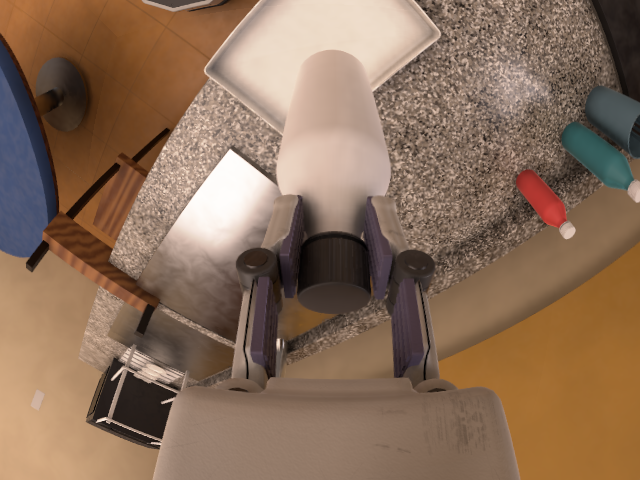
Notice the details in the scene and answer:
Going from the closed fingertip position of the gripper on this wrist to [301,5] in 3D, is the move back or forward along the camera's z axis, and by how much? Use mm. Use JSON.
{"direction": "forward", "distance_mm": 216}

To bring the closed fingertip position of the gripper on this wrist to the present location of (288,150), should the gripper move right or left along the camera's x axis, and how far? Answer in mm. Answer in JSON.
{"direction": "left", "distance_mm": 23}

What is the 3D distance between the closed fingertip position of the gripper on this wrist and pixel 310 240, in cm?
1.2

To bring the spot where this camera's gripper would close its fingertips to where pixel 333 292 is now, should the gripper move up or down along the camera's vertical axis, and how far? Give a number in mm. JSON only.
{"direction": "down", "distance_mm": 24}

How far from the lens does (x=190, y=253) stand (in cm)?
68.8

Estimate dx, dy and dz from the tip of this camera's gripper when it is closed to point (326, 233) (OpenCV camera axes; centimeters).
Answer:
(-0.4, 0.0, -0.7)

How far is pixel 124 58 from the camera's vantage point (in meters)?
1.097

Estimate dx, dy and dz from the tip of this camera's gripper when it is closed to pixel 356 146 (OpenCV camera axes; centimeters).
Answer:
(1.2, -4.4, 0.9)

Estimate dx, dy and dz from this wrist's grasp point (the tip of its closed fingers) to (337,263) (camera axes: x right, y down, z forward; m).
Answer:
(0.000, 0.012, -0.017)

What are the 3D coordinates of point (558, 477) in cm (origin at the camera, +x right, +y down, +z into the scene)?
(62.5, 62.2, 42.6)

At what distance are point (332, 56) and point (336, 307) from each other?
0.654 ft

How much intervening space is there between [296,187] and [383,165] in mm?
48

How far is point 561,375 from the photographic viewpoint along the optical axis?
0.601 metres

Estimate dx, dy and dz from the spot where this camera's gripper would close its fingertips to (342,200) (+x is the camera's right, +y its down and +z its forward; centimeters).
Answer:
(0.4, -1.6, 0.3)

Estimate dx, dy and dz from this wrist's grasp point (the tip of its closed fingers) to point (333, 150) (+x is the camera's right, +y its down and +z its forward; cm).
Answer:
(0.0, -4.1, 0.7)

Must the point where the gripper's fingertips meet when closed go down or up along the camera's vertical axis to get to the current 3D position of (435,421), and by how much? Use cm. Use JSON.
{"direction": "down", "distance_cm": 3.7}

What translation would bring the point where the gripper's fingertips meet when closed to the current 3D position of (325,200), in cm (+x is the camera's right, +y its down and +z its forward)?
(-0.4, -1.6, 0.3)

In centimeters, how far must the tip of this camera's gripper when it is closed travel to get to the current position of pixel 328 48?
39.4

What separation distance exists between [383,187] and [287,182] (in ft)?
0.170

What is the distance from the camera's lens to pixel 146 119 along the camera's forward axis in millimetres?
1335
